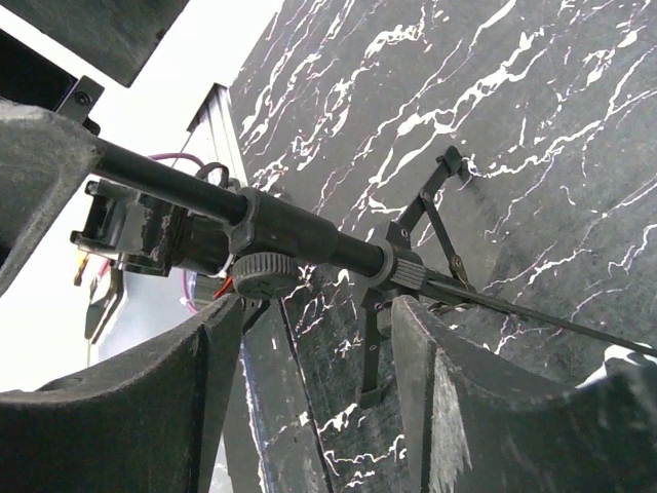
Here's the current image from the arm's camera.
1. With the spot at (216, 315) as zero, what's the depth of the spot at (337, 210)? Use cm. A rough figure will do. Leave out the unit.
26
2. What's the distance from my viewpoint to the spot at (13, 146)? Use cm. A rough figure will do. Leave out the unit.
9
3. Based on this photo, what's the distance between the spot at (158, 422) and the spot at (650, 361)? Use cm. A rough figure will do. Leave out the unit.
20
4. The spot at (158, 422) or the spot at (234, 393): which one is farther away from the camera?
spot at (234, 393)
